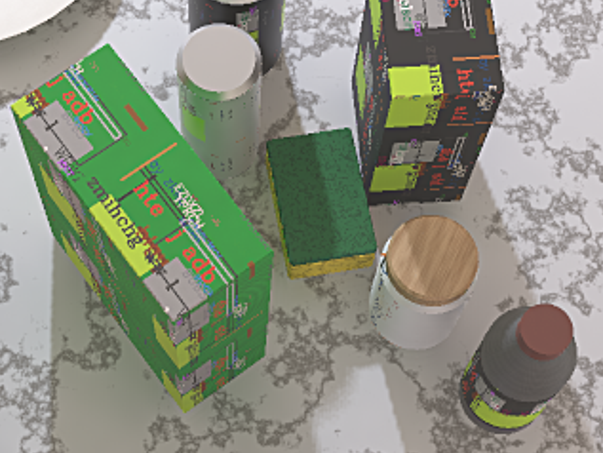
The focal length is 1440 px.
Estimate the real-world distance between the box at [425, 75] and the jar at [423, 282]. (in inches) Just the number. 4.9
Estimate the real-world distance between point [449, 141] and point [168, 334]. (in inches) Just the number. 9.1
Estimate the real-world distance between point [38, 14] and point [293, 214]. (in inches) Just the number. 9.3
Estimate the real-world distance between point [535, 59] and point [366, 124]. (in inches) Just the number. 6.2
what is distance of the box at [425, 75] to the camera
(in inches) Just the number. 33.2
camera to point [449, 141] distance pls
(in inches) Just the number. 35.6
